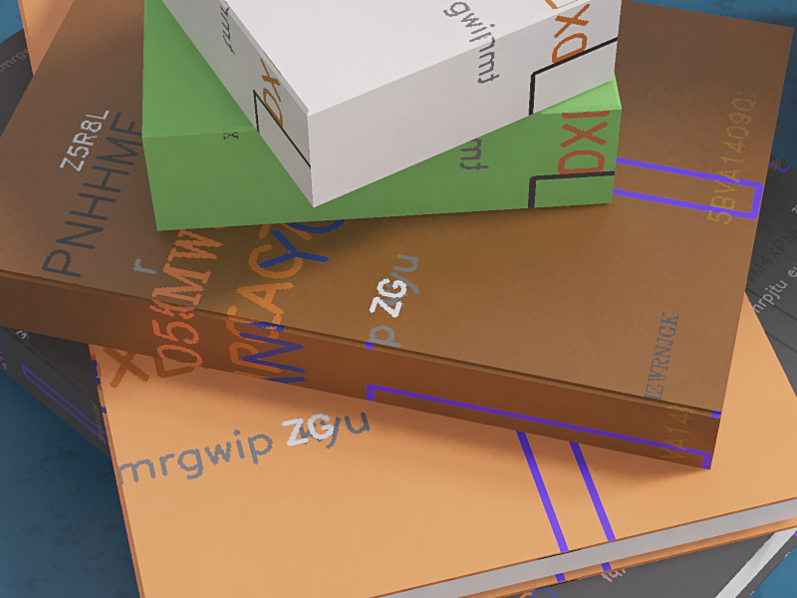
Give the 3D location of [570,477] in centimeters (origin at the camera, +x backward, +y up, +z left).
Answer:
(-41.5, -3.9, -3.7)

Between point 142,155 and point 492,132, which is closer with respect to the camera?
point 492,132

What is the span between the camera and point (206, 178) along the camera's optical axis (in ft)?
1.381

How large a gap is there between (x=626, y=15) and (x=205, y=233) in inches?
4.82

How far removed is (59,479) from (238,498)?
66 mm

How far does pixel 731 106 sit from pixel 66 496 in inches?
7.21

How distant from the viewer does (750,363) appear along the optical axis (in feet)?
1.423

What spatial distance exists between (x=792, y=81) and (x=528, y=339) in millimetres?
167

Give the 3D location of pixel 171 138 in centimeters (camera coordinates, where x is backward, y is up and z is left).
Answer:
(-41.0, 3.4, 4.8)

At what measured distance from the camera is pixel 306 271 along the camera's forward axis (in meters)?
0.426

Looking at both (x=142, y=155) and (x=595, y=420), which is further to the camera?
(x=142, y=155)

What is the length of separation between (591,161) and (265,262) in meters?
0.076

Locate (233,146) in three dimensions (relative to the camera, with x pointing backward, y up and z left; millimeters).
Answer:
(-414, 33, 35)

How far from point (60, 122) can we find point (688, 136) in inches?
5.84

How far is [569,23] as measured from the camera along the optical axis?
1.297 feet

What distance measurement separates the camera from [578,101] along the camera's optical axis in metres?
0.414

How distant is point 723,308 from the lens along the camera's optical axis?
0.418 meters

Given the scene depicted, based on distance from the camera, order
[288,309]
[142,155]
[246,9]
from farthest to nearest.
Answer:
[142,155] > [288,309] > [246,9]

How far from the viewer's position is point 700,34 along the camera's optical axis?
47.2 cm

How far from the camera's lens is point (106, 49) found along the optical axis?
1.547ft

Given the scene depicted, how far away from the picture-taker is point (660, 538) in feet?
1.357

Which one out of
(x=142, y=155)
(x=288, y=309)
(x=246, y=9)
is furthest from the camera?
(x=142, y=155)
